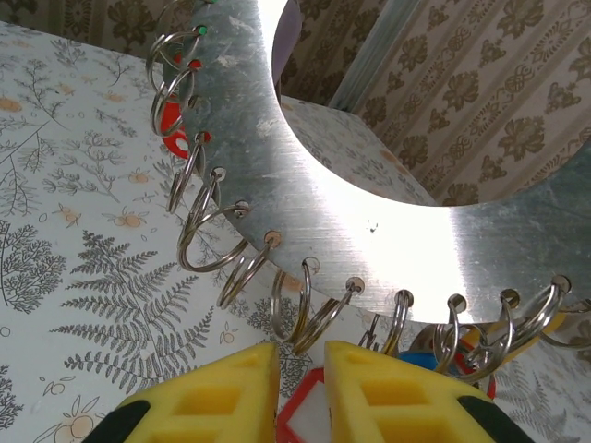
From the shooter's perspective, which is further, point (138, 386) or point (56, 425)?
point (138, 386)

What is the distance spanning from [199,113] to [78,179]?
258mm

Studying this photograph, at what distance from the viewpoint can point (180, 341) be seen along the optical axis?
24.2cm

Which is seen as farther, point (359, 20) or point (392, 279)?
point (359, 20)

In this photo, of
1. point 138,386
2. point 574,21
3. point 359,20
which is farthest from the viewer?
point 359,20

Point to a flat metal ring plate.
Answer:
(369, 212)

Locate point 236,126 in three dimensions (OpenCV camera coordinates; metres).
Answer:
(-0.016, -0.025, 0.095)

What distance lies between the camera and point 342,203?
0.087 m

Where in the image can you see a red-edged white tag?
[309, 406]

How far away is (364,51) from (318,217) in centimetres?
78.0

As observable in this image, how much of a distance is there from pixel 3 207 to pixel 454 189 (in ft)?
2.075

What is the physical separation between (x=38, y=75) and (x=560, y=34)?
2.254ft

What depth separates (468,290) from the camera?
0.079 m

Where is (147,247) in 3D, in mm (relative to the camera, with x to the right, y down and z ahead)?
(-119, 21, 284)

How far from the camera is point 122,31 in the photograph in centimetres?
55.3

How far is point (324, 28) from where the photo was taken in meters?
0.697

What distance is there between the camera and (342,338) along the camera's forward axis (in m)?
0.310

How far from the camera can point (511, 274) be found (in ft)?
0.258

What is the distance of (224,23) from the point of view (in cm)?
10.2
